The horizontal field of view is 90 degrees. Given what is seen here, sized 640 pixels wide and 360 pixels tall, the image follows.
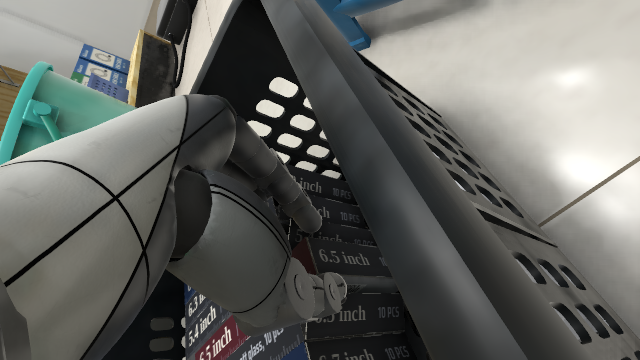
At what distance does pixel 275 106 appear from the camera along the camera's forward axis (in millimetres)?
478

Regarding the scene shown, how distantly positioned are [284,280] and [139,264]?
1.93 inches

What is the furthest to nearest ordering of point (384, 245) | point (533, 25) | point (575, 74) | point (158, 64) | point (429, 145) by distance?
point (158, 64), point (533, 25), point (575, 74), point (429, 145), point (384, 245)

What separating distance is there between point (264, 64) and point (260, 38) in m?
0.016

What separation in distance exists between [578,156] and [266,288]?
18.0 centimetres

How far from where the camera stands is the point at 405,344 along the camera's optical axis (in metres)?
0.218

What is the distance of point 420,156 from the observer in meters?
0.070

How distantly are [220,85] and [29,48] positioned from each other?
1.730 m

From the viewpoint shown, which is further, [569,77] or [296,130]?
[296,130]

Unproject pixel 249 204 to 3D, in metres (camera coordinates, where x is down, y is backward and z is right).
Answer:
(0.007, -0.091, -0.020)

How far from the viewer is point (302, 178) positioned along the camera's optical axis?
10.23 inches

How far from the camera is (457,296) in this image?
48 mm

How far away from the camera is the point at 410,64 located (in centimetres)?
28.6

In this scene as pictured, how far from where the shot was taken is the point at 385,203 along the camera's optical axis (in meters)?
0.063

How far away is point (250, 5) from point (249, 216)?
5.33 inches

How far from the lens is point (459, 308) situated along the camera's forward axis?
0.156 ft

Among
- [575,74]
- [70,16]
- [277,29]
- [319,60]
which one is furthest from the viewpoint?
[70,16]

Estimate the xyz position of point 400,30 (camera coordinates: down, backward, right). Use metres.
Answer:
(-0.141, -0.306, 0.076)

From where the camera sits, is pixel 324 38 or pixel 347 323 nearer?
pixel 324 38

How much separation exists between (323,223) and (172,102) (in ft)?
0.474

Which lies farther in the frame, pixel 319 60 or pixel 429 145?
pixel 429 145

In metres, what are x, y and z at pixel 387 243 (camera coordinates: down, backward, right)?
(0.012, -0.060, 0.013)

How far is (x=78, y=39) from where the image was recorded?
1598mm
